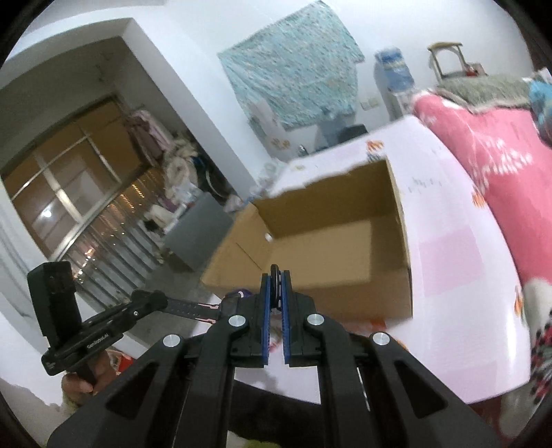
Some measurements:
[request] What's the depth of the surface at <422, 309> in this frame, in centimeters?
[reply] 20.4 cm
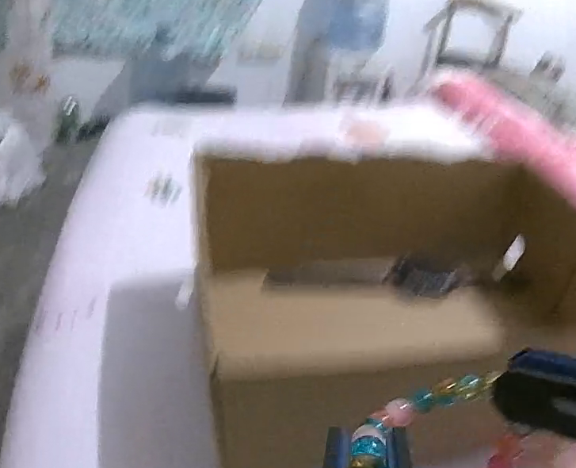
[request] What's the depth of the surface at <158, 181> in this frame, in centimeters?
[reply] 53.4 cm
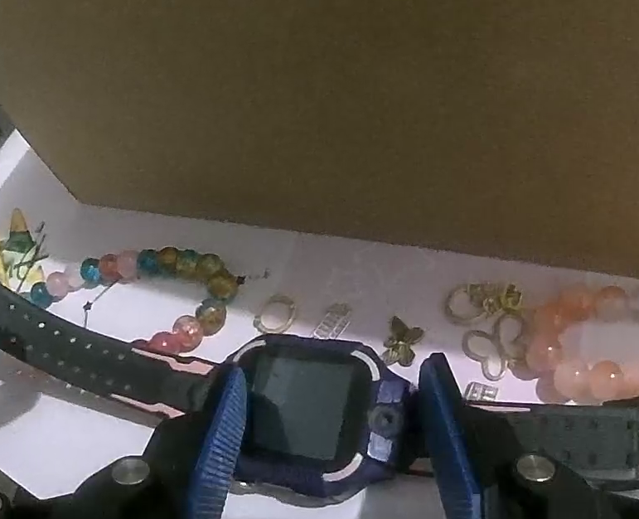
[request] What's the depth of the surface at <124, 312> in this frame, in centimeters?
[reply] 17.9 cm
